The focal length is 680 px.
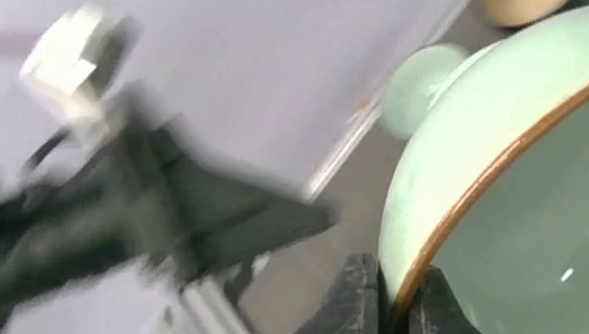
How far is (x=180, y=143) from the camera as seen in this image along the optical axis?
0.373m

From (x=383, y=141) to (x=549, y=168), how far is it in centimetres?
62.5

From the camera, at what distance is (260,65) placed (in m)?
0.801

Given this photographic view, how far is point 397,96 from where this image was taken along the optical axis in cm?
72.8

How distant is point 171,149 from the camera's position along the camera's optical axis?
36.8 centimetres

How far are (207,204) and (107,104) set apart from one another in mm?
78

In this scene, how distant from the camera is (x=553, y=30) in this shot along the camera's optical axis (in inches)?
4.78

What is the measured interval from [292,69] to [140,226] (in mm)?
504

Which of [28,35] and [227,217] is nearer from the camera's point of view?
[227,217]

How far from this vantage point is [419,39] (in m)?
0.832

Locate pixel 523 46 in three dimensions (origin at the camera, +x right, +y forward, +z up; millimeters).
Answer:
(43, 122, 23)

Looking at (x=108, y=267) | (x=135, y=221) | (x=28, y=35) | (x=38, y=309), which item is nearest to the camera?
(x=135, y=221)

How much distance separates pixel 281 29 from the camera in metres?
0.795

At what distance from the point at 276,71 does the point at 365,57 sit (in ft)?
0.411

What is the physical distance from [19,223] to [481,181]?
1.102 ft

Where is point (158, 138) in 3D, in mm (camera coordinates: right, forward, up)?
(-68, 370, 14)

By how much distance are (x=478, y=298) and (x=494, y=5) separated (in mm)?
584

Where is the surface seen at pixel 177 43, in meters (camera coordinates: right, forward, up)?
(-0.118, 0.745, 0.129)

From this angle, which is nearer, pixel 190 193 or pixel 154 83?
pixel 190 193

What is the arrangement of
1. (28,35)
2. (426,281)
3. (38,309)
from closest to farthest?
(426,281)
(28,35)
(38,309)

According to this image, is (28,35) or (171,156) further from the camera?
(28,35)

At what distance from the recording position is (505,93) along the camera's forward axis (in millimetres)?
114

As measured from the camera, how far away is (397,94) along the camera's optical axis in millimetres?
728
